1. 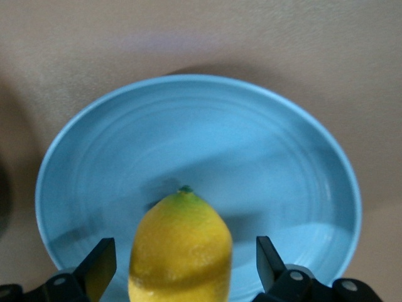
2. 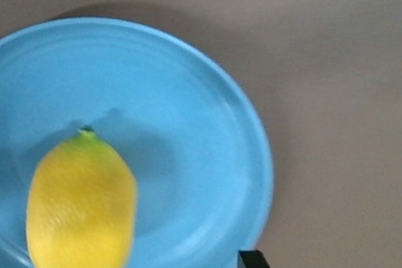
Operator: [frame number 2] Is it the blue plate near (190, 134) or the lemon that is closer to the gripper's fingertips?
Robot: lemon
